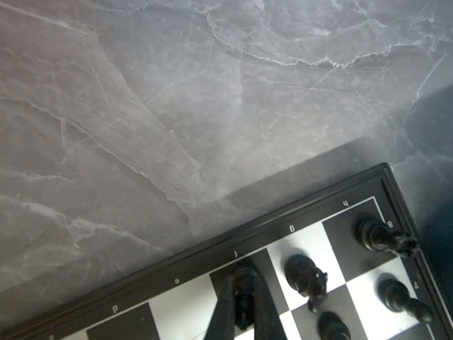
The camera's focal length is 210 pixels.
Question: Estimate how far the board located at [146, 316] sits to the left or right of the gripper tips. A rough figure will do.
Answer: Left 5 cm

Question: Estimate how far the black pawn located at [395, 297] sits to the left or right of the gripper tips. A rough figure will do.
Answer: Right 8 cm

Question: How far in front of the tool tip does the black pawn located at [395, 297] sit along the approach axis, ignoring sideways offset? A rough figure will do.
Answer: 1 cm

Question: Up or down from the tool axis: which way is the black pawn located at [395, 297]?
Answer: Down

